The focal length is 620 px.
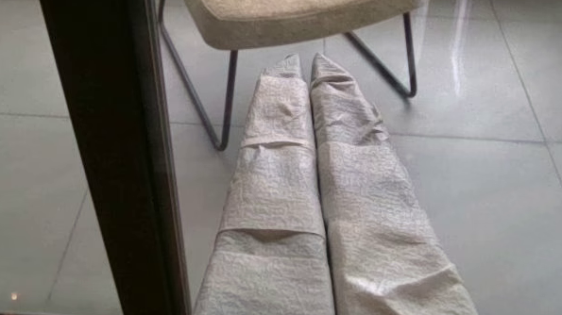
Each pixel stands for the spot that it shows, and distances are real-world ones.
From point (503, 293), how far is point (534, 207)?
0.248 metres

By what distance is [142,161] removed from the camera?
0.710m

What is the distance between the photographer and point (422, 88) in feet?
5.435

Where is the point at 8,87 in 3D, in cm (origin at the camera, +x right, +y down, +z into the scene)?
(-72.5, -18.4, 161.3)

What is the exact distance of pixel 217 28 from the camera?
1.256 metres

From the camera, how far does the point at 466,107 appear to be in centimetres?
161.4

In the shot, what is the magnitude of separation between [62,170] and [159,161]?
81.1cm

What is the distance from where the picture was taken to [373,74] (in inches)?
66.71

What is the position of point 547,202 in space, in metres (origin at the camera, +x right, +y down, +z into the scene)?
(0.599, 0.102, 1.424)

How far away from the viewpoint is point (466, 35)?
1.803 m

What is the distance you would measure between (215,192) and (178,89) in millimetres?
361

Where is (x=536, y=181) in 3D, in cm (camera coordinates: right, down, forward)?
(59.2, 5.7, 146.0)

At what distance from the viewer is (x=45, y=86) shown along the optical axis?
161.9cm

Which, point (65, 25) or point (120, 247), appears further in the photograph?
point (120, 247)

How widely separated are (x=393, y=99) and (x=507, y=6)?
1.885 ft

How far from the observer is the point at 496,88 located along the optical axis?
1.665 m

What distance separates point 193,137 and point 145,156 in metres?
0.821

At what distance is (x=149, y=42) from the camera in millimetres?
612

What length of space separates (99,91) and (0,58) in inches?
48.03
